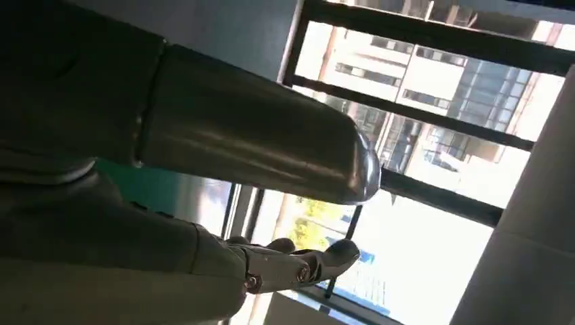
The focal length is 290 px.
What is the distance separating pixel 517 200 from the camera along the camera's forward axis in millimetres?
1426

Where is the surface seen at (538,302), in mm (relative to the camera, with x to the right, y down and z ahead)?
(1219, 675, 1419)

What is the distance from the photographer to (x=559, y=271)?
4.516ft

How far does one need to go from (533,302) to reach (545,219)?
0.42 meters

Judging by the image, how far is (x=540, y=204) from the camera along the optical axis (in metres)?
1.39

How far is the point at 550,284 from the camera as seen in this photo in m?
1.39

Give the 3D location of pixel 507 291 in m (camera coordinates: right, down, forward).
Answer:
(1.113, 0.647, 1.473)

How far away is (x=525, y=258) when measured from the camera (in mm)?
1431

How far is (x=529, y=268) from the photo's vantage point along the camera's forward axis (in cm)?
142.6

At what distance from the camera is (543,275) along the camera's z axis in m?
1.41

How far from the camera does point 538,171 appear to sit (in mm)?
1379

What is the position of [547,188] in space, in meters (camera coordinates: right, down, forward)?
(1.223, 0.114, 1.369)

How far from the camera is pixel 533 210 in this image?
1.40 m
